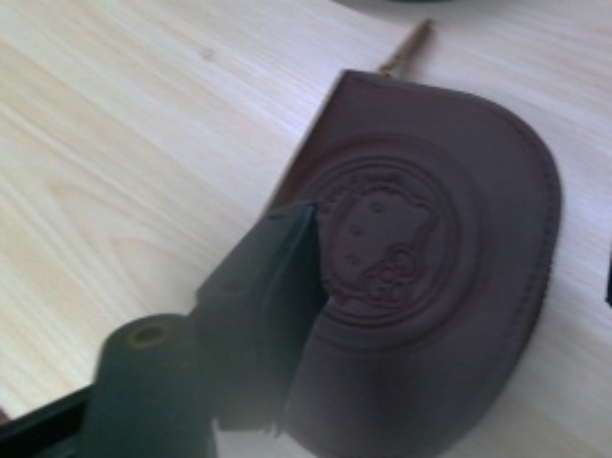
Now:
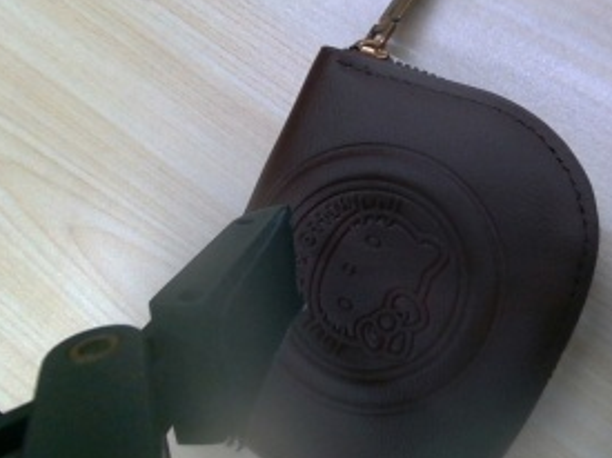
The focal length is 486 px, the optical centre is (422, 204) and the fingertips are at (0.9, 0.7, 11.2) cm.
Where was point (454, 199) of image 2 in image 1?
[444, 171]
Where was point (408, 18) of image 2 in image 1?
[408, 63]
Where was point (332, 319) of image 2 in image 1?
[340, 273]
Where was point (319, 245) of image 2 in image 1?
[332, 213]
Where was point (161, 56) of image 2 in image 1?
[212, 100]
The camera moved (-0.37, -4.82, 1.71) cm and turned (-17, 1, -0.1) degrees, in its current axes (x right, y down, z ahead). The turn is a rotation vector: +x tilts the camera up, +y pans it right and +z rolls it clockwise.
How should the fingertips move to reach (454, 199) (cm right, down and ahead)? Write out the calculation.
Match in image 1: (444, 171)
Lens distortion: small
Without the rotation = (444, 171) rotated by (17, -1, 0.1) degrees = (437, 19)
Disparity in y = 19 − 199 = -180 px
Pixels from centre = 19 − 204 = -185 px
Depth = (focal length × move down − pixels from centre × move ahead) / disparity = (486 × (-4.82) − (-185) × 1.71) / (-180) = (-2342.52 − (-316.35)) / (-180) = -2026.17 / (-180) = 11.3 cm
Right of the camera = (x − centre x) × depth / focal length = (454 − 422) × 11.3 / 486 = 0.7 cm
Down from the camera = (y − centre y) × depth / focal length = (199 − 204) × 11.3 / 486 = -0.1 cm
Offset = (right, down, depth) − fingertips = (0.7, -0.1, 11.3) − (0.9, 0.7, 11.2) = (-0.2, -0.8, 0.1) cm
Would the fingertips close on that exact spot? yes
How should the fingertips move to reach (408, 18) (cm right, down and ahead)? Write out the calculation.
Match in image 1: (408, 63)
Lens distortion: small
Without the rotation = (408, 63) rotated by (17, -1, 0.1) degrees = (397, -114)
Disparity in y = -114 − 18 = -132 px
Pixels from centre = -114 − 204 = -318 px
Depth = (focal length × move down − pixels from centre × move ahead) / disparity = (486 × (-4.82) − (-318) × 1.71) / (-132) = (-2342.52 − (-543.78)) / (-132) = -1798.74 / (-132) = 13.6 cm
Right of the camera = (x − centre x) × depth / focal length = (408 − 422) × 13.6 / 486 = -0.4 cm
Down from the camera = (y − centre y) × depth / focal length = (18 − 204) × 13.6 / 486 = -5.2 cm
Offset = (right, down, depth) − fingertips = (-0.4, -5.2, 13.6) − (0.9, 0.7, 11.2) = (-1.3, -5.9, 2.4) cm
Would the fingertips close on that exact spot? no
